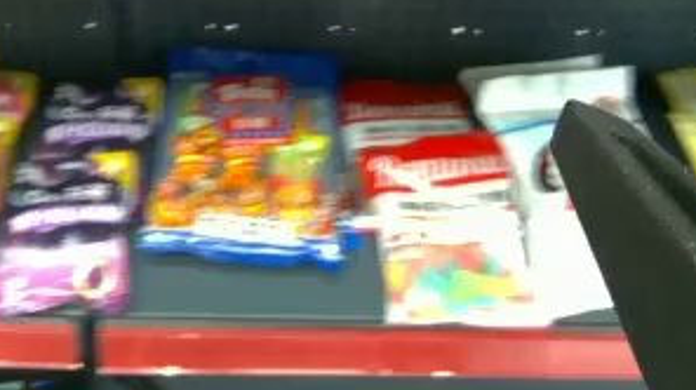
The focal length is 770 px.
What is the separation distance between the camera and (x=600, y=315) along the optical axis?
64.5 cm

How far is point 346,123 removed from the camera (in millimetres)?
722

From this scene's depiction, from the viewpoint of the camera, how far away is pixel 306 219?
62.3 cm

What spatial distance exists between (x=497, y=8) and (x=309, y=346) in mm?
364

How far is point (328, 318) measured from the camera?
603 mm

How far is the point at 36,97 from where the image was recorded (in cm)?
70.5

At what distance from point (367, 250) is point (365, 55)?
220 millimetres

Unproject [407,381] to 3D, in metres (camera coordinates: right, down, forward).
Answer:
(0.068, 0.232, 1.003)

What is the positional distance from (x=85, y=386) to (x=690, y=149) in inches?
26.77

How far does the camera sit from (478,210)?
646 mm

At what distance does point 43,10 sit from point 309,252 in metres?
0.339

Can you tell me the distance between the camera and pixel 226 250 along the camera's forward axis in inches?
23.54

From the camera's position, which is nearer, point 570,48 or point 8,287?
point 8,287

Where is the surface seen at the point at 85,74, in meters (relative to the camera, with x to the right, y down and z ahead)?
(-0.261, -0.120, 0.735)

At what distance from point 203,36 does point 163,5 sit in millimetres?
49

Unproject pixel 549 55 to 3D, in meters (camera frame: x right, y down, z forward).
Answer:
(0.191, -0.137, 0.800)

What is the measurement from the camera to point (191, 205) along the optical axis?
0.611 metres

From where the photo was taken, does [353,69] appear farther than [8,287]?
Yes

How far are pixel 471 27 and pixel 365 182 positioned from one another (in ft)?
0.678

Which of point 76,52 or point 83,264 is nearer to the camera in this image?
point 83,264

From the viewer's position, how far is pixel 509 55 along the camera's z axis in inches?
31.32
